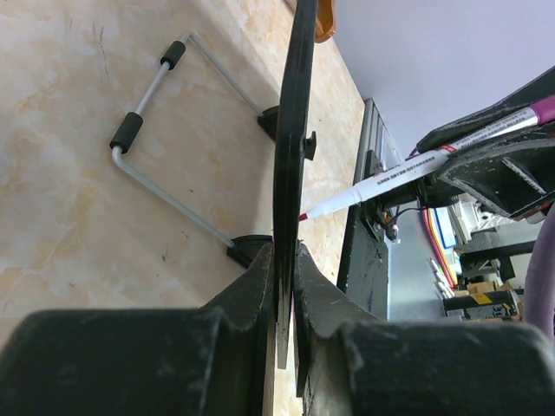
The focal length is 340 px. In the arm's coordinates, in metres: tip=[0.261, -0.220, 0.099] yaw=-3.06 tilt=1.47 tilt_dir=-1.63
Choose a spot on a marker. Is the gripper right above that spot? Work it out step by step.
Marker: at (540, 113)
Going straight down, the gripper lands at: (160, 288)
Error right in the picture ≈ 0.062 m
Error up in the picture ≈ 0.066 m
Picture right, in the arm's axes = (cos(yaw), sin(yaw)) = (cos(-3.06), sin(-3.06)) = (-0.997, -0.082)
Picture up, in the arm's axes = (-sin(yaw), cos(yaw)) = (0.082, -0.997)
Move = error right × picture right + error up × picture up = 0.062 × (-0.997, -0.082) + 0.066 × (0.082, -0.997) = (-0.056, -0.071) m
New position = tip + move = (0.261, -0.220) + (-0.056, -0.071) = (0.205, -0.291) m
Length of the move = √((-0.056)² + (-0.071)²) = 0.090 m
Lined up (within 0.02 m)? 0.090 ≥ 0.02, so no
